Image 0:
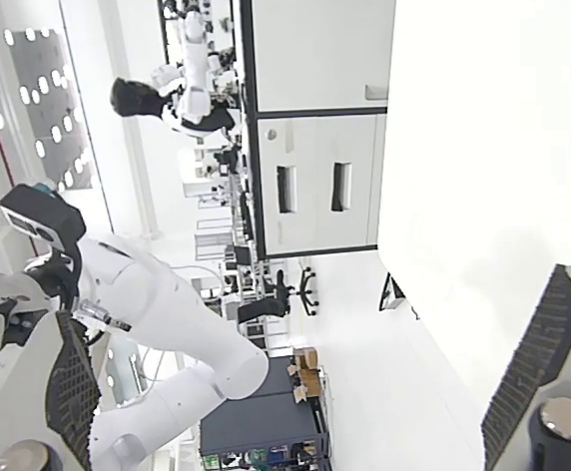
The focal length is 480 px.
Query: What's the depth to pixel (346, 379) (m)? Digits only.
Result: 4.5
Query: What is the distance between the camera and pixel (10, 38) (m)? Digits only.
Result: 6.6
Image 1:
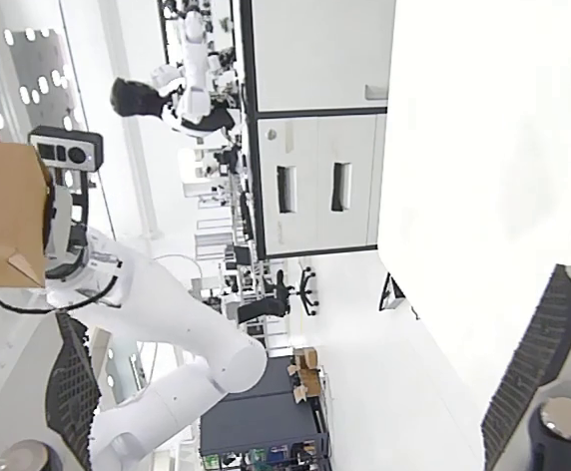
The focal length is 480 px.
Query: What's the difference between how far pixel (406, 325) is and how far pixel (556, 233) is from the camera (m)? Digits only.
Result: 2.5
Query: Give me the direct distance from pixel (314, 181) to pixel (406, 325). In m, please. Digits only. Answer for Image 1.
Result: 2.0
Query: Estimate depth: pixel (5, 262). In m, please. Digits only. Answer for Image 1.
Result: 0.3
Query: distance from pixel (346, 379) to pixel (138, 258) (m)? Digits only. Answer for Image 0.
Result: 4.2
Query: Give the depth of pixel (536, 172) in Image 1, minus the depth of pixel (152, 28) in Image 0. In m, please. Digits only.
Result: -6.2
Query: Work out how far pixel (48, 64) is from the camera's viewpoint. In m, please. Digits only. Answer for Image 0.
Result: 6.7
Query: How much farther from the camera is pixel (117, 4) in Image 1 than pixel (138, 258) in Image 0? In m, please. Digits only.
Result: 5.9
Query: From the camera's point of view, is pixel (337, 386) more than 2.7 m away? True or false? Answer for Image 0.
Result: True
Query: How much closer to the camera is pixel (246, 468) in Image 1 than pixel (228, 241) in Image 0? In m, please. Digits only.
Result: 1.6
